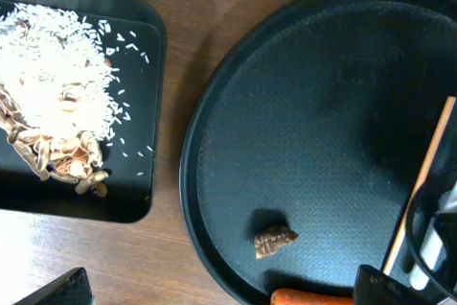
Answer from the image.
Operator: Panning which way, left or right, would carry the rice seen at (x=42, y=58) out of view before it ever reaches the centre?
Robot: right
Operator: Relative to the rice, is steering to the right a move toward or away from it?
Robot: away from
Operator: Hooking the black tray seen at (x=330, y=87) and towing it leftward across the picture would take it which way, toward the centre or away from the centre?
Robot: toward the centre
